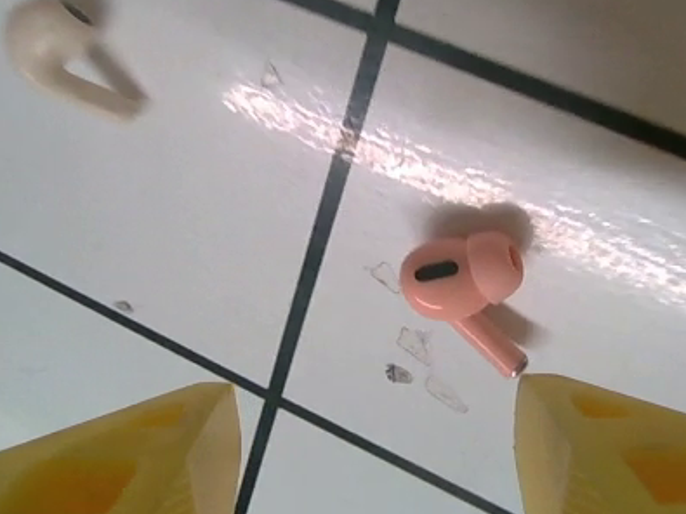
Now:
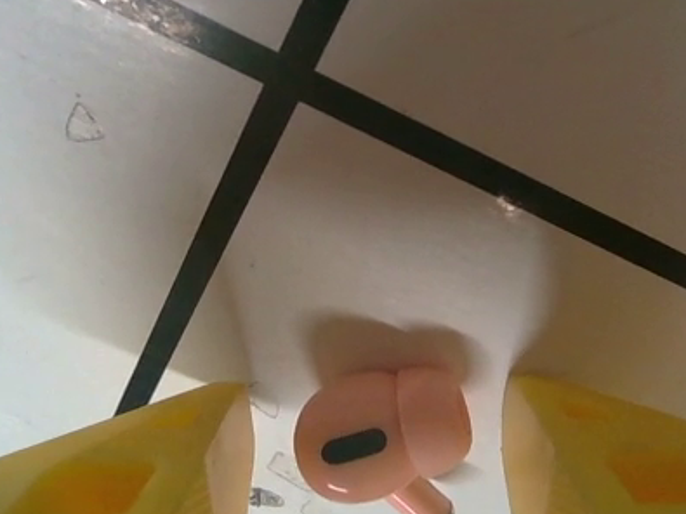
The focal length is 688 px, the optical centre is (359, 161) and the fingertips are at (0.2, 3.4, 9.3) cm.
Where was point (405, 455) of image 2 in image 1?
[471, 278]
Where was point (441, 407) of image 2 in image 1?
[497, 249]
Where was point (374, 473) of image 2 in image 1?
[452, 294]
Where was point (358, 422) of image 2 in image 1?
[439, 256]
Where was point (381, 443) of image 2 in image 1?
[454, 269]
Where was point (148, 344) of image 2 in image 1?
[310, 241]
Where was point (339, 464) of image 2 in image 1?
[426, 281]
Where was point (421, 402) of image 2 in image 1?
[483, 246]
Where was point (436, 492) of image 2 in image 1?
[511, 344]
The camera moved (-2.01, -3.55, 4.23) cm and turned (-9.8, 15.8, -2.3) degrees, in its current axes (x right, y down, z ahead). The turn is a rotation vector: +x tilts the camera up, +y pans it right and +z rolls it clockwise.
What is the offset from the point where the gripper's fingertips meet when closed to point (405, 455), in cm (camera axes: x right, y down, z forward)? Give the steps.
In image 1: (471, 278)
Lens distortion: small
With the camera's turn undone = (471, 278) rotated by (9.8, -15.8, 2.3) degrees = (277, 159)
Disparity in y = 159 - 455 = -296 px
Pixels from centre = 159 - 161 = -2 px
Depth = (focal length × move down - pixels from centre × move ahead) / disparity = (688 × (-3.55) - (-2) × 4.23) / (-296) = (-2442.4 - (-8.46)) / (-296) = -2433.94 / (-296) = 8.2 cm
Right of the camera = (x - centre x) × depth / focal length = (405 - 359) × 8.2 / 688 = 0.5 cm
Down from the camera = (y - centre y) × depth / focal length = (455 - 161) × 8.2 / 688 = 3.5 cm
Offset = (right, down, depth) - fingertips = (0.5, 3.5, 8.2) - (0.2, 3.4, 9.3) = (0.3, 0.1, -1.1) cm
Between the fingers? yes
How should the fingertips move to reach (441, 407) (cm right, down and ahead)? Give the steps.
In image 1: (497, 249)
Lens distortion: small
With the camera's turn undone = (497, 249) rotated by (9.8, -15.8, 2.3) degrees = (303, 131)
Disparity in y = 131 - 407 = -276 px
Pixels from centre = 131 - 161 = -30 px
Depth = (focal length × move down - pixels from centre × move ahead) / disparity = (688 × (-3.55) - (-30) × 4.23) / (-276) = (-2442.4 - (-126.9)) / (-276) = -2315.5 / (-276) = 8.4 cm
Right of the camera = (x - centre x) × depth / focal length = (441 - 359) × 8.4 / 688 = 1.0 cm
Down from the camera = (y - centre y) × depth / focal length = (407 - 161) × 8.4 / 688 = 3.0 cm
Offset = (right, down, depth) - fingertips = (1.0, 3.0, 8.4) - (0.2, 3.4, 9.3) = (0.8, -0.4, -0.9) cm
Between the fingers? yes
